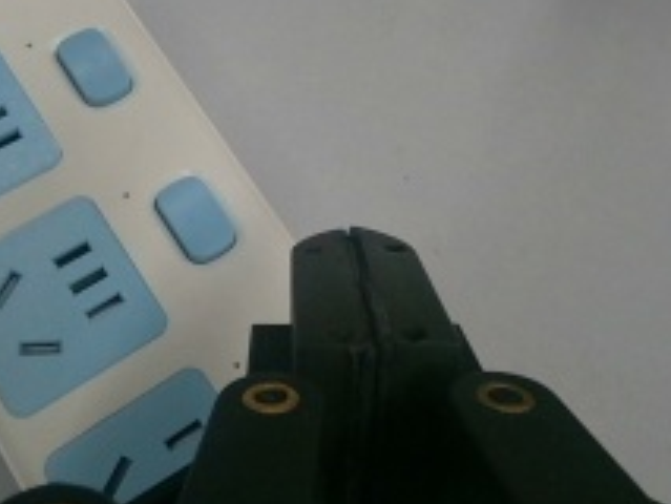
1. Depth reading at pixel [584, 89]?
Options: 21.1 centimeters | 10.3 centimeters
21.1 centimeters
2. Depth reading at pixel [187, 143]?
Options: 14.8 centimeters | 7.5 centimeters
14.8 centimeters
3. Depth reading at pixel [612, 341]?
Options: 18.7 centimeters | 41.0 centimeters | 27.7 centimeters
18.7 centimeters
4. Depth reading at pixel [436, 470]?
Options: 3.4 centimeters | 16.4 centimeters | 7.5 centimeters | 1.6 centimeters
7.5 centimeters
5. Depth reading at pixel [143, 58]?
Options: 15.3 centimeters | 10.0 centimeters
15.3 centimeters
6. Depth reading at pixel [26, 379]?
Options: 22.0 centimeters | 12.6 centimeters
12.6 centimeters
